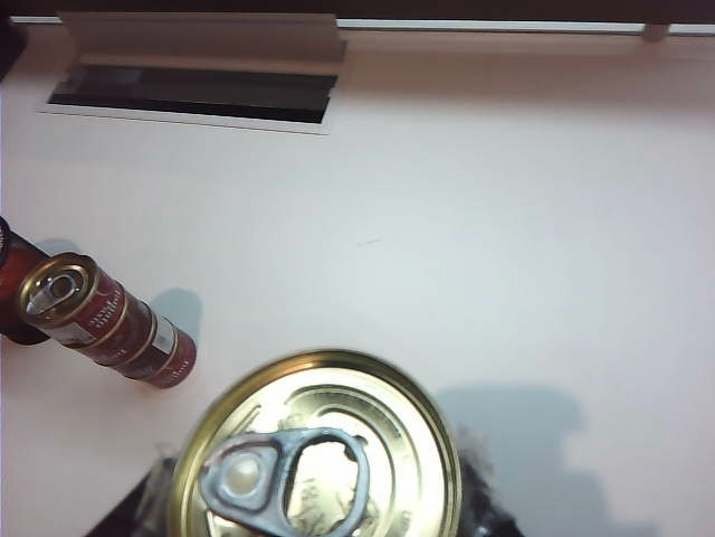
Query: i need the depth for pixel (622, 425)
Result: 36.8 centimeters.
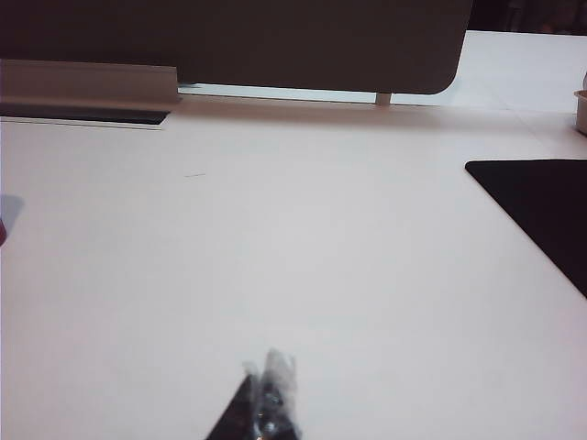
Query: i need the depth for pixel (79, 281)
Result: 31.5 centimeters.
